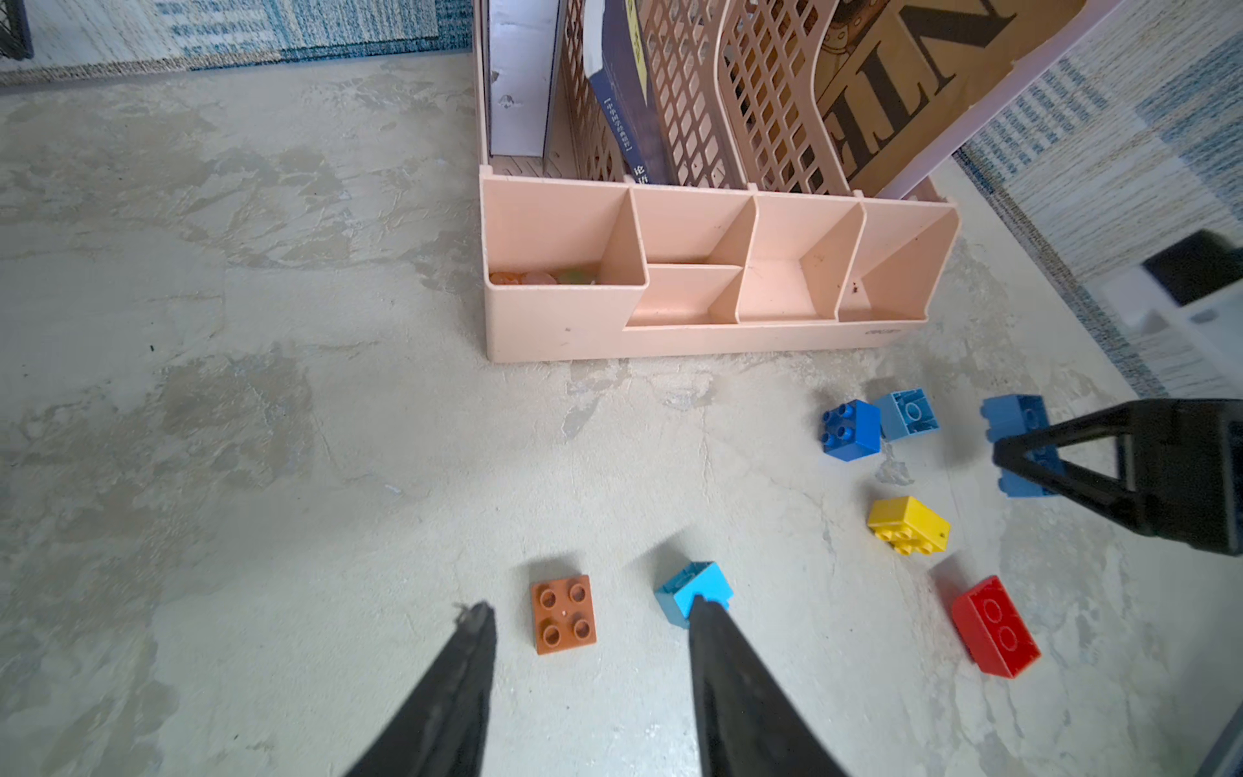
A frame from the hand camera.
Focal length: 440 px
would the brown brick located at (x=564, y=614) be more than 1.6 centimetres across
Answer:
Yes.
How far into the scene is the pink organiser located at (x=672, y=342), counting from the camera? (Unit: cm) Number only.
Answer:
29
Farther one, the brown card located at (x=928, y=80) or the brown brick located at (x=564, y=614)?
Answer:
brown card
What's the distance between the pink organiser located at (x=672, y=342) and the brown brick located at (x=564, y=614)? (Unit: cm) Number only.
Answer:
16
